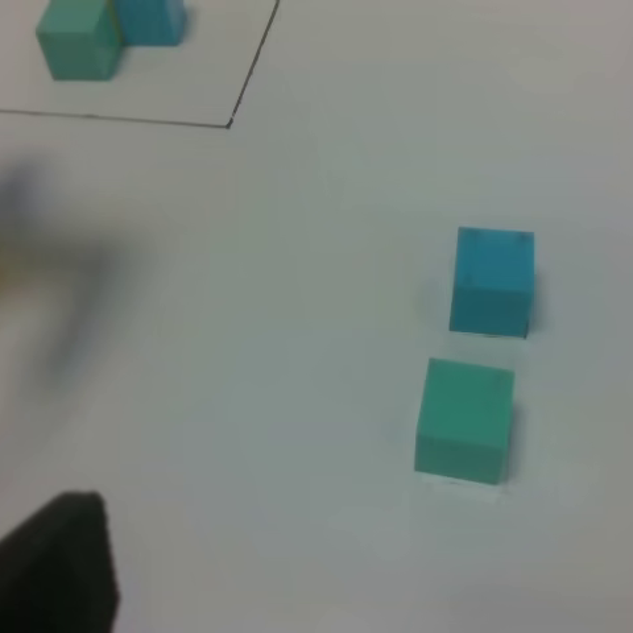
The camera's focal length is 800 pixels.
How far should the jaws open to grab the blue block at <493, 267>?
About 4.0 centimetres
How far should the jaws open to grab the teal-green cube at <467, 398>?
About 4.0 centimetres
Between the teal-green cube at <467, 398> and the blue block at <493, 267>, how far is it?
About 7.9 centimetres
